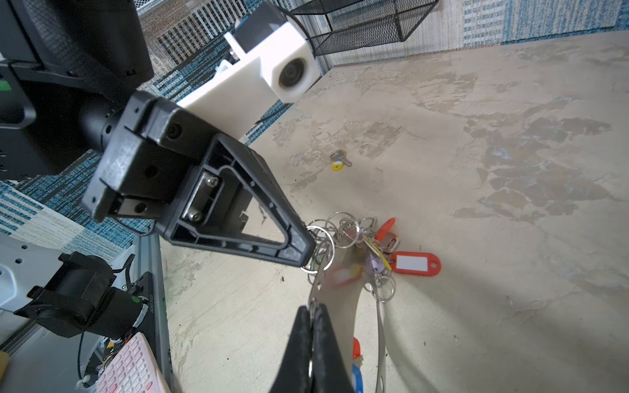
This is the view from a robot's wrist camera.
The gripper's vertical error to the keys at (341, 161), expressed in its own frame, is 0.043 m down.
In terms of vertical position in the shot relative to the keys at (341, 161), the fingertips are further down.
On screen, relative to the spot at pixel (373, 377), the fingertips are higher.
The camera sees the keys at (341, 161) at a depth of 0.396 m.
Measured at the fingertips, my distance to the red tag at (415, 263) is 0.175 m.
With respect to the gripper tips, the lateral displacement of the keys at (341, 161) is 0.058 m right.
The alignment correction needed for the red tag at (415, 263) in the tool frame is 0.111 m right and 0.076 m down.
